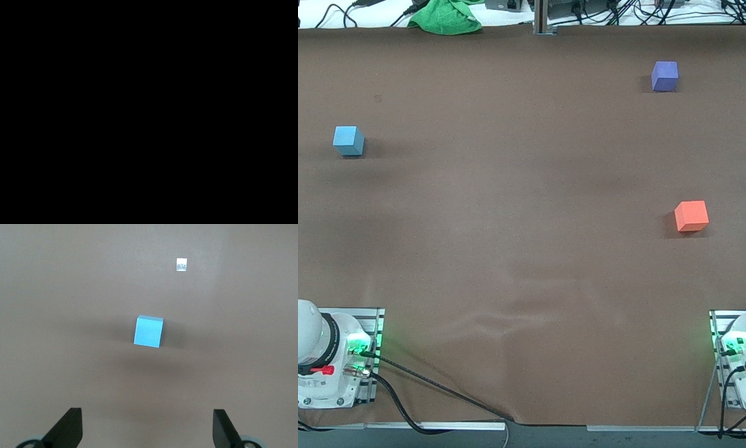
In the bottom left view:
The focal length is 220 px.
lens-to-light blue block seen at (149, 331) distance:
52 cm
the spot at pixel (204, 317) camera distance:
55 cm
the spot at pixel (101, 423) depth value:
64 cm
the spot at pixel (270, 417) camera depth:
61 cm
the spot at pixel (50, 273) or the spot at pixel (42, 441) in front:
the spot at pixel (42, 441)
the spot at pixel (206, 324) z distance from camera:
56 cm
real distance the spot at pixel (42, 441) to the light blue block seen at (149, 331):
41 cm
